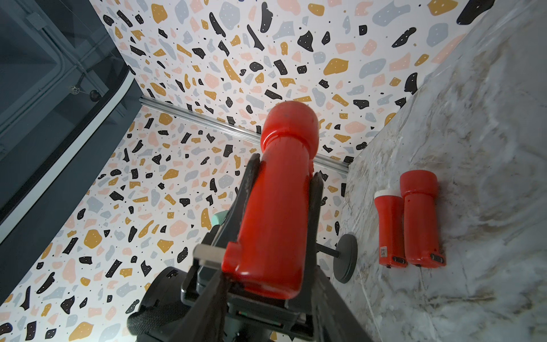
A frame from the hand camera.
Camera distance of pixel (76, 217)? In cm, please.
Looks like 70.6 centimetres.
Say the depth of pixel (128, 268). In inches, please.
Looks like 25.3 inches.
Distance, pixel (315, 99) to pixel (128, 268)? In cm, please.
Somewhere around 80.0 centimetres.
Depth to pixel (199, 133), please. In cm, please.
Approximately 84.4 centimetres.
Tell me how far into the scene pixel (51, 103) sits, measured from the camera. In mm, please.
Roughly 1768 millimetres.
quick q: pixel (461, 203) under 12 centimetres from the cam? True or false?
false
